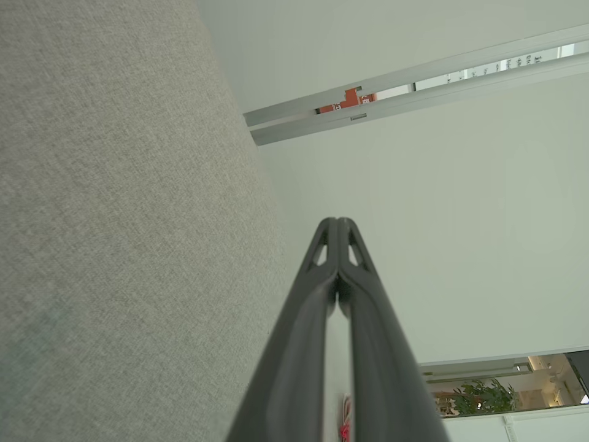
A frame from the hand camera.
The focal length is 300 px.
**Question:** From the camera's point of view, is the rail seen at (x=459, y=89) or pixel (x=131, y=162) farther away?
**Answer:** The rail seen at (x=459, y=89).

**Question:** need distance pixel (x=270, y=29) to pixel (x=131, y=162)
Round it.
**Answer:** 0.49 m.

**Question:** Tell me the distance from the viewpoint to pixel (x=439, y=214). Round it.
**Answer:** 0.72 m.

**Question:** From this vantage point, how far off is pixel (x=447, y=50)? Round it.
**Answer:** 0.52 m.

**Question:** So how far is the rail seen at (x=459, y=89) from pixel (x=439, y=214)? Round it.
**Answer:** 0.30 m.

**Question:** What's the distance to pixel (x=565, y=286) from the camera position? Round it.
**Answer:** 0.79 m.

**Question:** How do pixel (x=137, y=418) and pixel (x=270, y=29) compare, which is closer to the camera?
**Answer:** Pixel (x=137, y=418).

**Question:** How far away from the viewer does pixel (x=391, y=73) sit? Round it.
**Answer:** 0.57 m.

